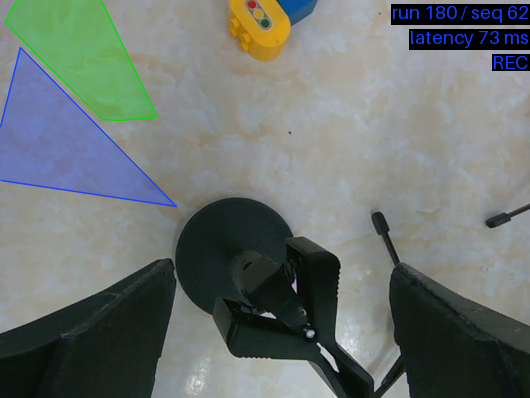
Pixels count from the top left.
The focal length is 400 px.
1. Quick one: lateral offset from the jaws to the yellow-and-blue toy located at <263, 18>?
1.3 cm left
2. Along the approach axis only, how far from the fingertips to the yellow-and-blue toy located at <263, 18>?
27.6 cm
